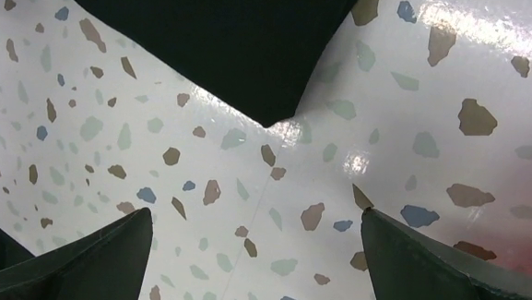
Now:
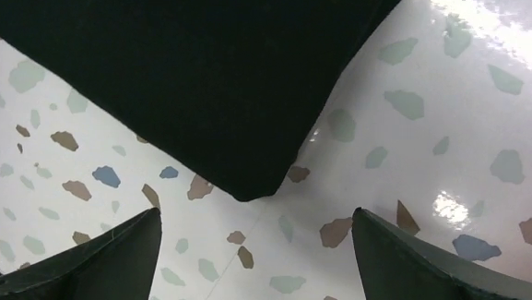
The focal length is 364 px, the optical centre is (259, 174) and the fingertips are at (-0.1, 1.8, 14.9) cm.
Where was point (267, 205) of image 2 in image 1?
[260, 201]
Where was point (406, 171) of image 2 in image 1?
[352, 159]
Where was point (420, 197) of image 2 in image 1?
[367, 178]
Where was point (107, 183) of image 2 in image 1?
[147, 200]
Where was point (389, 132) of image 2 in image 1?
[335, 131]
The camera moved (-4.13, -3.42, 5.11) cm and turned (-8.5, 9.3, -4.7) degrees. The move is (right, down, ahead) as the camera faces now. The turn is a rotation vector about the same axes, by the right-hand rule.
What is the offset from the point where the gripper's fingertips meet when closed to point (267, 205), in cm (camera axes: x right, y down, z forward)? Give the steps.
Same point in image 1: (260, 201)
Lens distortion: small
Corrected for the turn = (260, 201) rotated by (8.5, -9.3, 4.7) degrees = (200, 144)
Parallax in x = 200 - 267 = -67 px
Pixels from centre = 200 - 259 = -59 px
Depth = (focal length · move right - pixels from centre · move ahead) / parallax = (364 · (-4.13) - (-59) · 5.11) / (-67) = (-1503.32 - (-301.49)) / (-67) = -1201.83 / (-67) = 17.9 cm
Right of the camera = (x - centre x) · depth / focal length = (267 - 259) · 17.9 / 364 = 0.4 cm
Down from the camera = (y - centre y) · depth / focal length = (205 - 174) · 17.9 / 364 = 1.5 cm
From the fingertips = (right, down, depth) - fingertips = (0.4, 1.5, 17.9) - (-0.1, 1.8, 14.9) = (0.5, -0.3, 3.0) cm
Between the fingers? no
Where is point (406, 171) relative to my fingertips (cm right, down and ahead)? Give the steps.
Same point in image 1: (352, 159)
Lens distortion: small
Corrected for the turn = (352, 159) rotated by (8.5, -9.3, 4.7) degrees = (295, 111)
Parallax in x = 295 - 406 = -111 px
Pixels from centre = 295 - 259 = 36 px
Depth = (focal length · move right - pixels from centre · move ahead) / parallax = (364 · (-4.13) - 36 · 5.11) / (-111) = (-1503.32 - 183.96) / (-111) = -1687.28 / (-111) = 15.2 cm
Right of the camera = (x - centre x) · depth / focal length = (406 - 259) · 15.2 / 364 = 6.1 cm
Down from the camera = (y - centre y) · depth / focal length = (171 - 174) · 15.2 / 364 = -0.1 cm
From the fingertips = (right, down, depth) - fingertips = (6.1, -0.1, 15.2) - (-0.1, 1.8, 14.9) = (6.2, -1.9, 0.3) cm
Between the fingers? no
